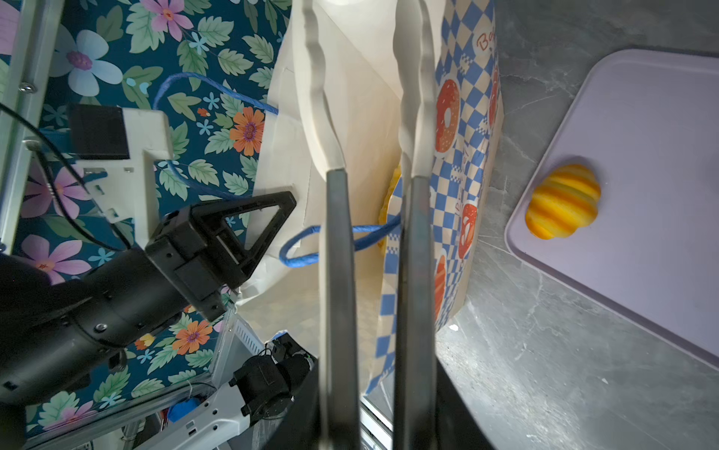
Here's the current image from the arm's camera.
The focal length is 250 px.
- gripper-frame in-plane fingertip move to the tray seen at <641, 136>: 31.8 cm right, then 3.4 cm up.
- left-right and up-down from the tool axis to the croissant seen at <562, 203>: 22.0 cm right, then 3.1 cm down.
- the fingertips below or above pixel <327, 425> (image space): Above.
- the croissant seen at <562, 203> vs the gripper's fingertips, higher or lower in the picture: Higher.
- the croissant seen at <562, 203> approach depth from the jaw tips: 20.7 cm.
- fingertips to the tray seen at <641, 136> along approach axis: 24.2 cm.
